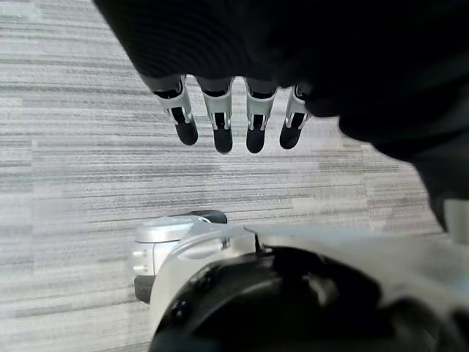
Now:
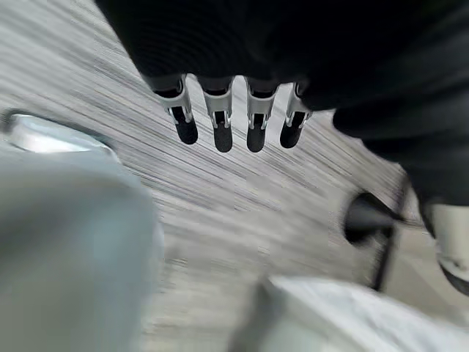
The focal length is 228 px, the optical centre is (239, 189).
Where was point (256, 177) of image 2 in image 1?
[338, 198]
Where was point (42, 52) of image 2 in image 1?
[149, 179]
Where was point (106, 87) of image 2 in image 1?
[200, 183]
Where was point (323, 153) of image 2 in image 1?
hidden
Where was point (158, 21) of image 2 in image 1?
on the gripper
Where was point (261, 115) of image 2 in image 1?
on the gripper
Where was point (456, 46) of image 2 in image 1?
on the gripper
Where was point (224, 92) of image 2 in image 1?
on the gripper
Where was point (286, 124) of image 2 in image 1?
on the gripper
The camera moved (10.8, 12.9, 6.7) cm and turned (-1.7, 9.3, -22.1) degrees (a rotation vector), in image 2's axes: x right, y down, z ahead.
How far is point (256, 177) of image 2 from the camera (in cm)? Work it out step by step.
Match in image 1: (338, 198)
Lens distortion: small
With the camera's turn undone = (338, 198) rotated by (1.7, -9.3, 22.1) degrees = (289, 219)
Disparity in y = 219 - 177 = 42 px
Pixels from centre = 219 - 189 = 30 px
Depth = (focal length · move down - pixels from centre · move ahead) / disparity = (228 · 12.9 - 30 · 6.7) / 42 = (2941.2 - 201) / 42 = 2740.2 / 42 = 65.2 cm
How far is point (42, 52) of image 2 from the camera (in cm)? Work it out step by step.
Match in image 1: (149, 179)
Lens distortion: small
With the camera's turn undone = (149, 179) rotated by (1.7, -9.3, 22.1) degrees = (116, 128)
Disparity in y = 128 - 52 = 76 px
Pixels from centre = 128 - 189 = -61 px
Depth = (focal length · move down - pixels from centre · move ahead) / disparity = (228 · 12.9 - (-61) · 6.7) / 76 = (2941.2 - (-408.7)) / 76 = 3349.9 / 76 = 44.1 cm
